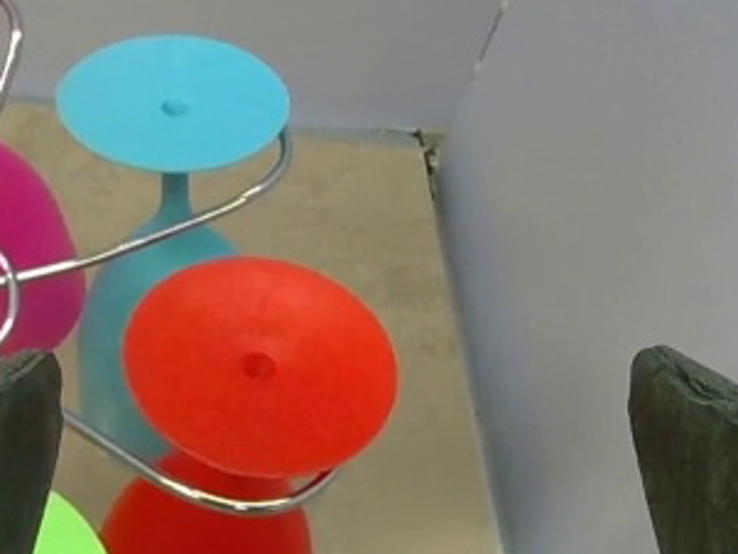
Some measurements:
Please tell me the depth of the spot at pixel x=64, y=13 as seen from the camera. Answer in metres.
0.715
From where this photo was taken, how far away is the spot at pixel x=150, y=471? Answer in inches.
9.4
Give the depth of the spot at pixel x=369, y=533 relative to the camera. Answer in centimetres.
60.6
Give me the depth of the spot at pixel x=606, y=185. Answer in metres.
0.592
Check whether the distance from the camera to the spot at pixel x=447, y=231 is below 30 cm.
No.
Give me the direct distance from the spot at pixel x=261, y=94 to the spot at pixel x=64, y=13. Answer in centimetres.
45.6
